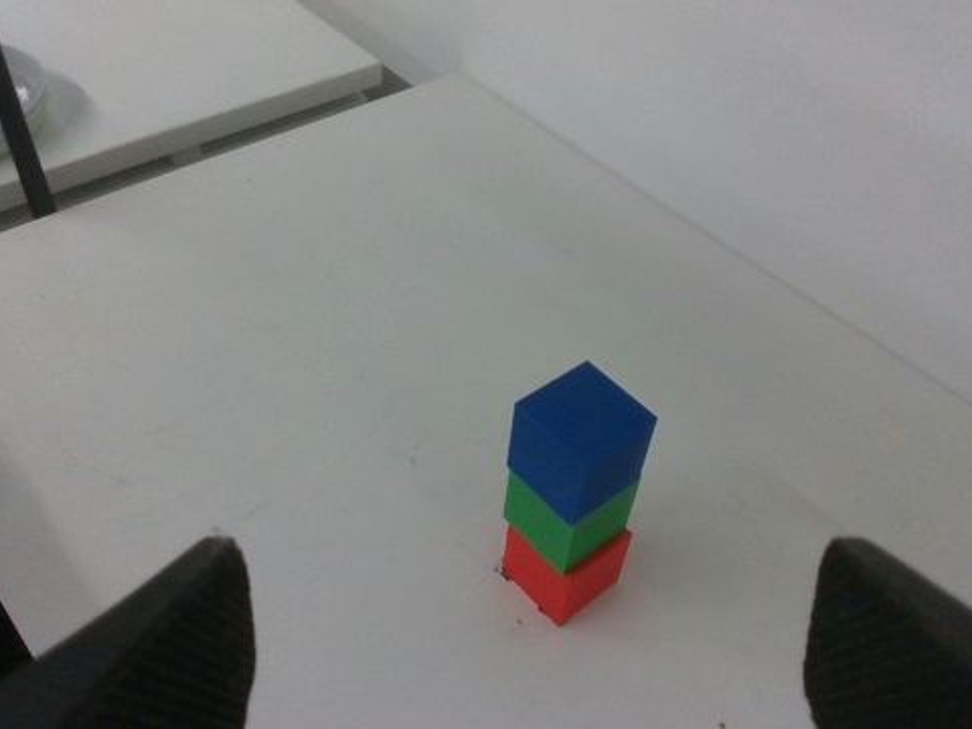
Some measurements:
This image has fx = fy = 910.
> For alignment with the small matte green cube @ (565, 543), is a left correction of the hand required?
nope
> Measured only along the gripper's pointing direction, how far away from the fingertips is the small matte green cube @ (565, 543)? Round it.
12 in
